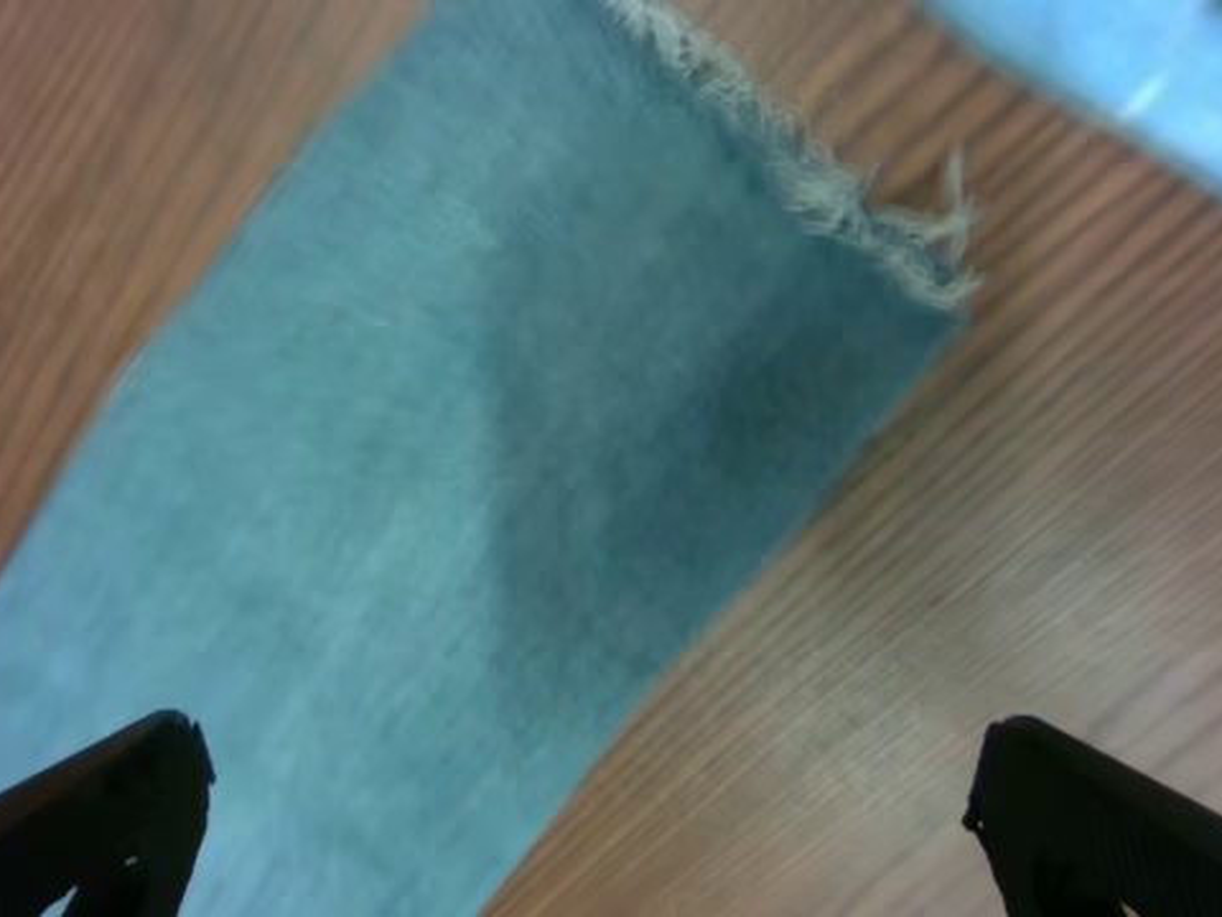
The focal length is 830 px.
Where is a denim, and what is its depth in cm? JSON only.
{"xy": [523, 373], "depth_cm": 20.9}
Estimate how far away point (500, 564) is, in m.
0.224
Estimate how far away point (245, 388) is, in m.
0.220
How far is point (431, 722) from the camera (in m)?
0.240
